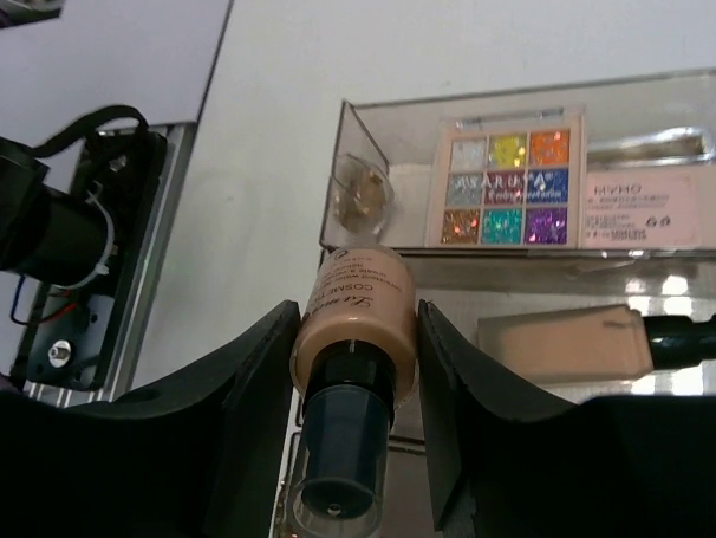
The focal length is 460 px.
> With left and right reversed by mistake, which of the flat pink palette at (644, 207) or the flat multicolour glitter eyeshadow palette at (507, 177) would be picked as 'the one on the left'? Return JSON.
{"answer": "the flat pink palette"}
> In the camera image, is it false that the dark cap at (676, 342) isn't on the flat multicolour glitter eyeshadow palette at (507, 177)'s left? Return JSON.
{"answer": "no"}
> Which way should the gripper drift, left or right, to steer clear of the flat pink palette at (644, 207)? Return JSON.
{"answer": "left"}
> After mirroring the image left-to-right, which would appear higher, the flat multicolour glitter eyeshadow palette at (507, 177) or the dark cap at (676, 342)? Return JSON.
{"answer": "the flat multicolour glitter eyeshadow palette"}
